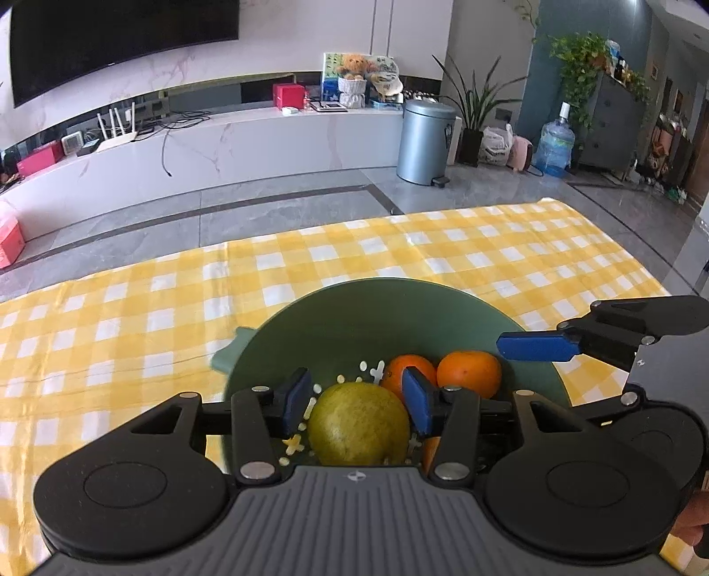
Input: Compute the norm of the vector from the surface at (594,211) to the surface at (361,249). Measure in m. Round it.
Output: Close to 2.12 m.
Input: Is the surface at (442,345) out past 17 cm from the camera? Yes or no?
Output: Yes
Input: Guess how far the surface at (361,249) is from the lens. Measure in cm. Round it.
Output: It's roughly 40 cm from the lens.
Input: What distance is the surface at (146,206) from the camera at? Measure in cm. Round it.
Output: Around 126 cm.
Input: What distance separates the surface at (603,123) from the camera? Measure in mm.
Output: About 1958 mm from the camera.
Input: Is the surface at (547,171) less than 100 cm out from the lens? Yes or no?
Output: No
